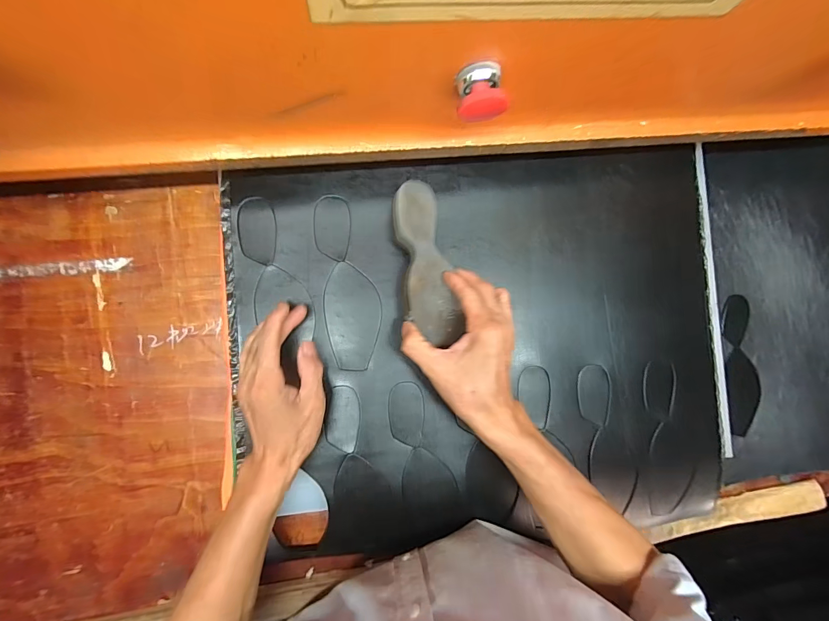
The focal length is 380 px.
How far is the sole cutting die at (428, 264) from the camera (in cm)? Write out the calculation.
Endpoints: (404, 182), (443, 348)
True size ≈ 17.8 cm
Size in pixels = √((443 − 404)² + (348 − 182)²) = 171 px
Depth = focal length × true size ÷ size in pixels = 380 × 17.8 ÷ 171 = 39.6 cm
